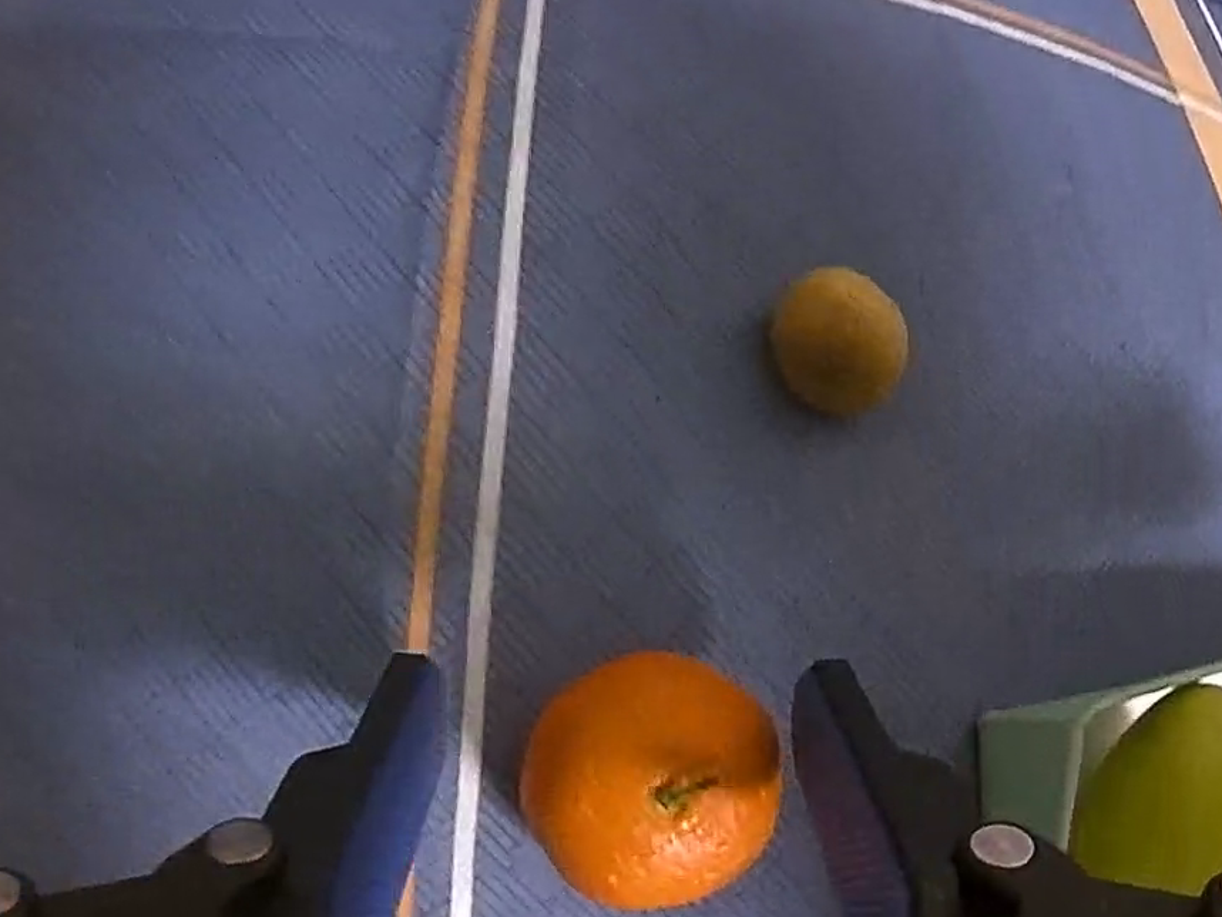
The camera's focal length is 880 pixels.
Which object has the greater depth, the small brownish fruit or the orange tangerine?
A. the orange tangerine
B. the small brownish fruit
B
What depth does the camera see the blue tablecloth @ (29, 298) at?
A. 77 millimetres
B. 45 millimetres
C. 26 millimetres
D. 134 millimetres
D
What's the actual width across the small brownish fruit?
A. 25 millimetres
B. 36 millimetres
A
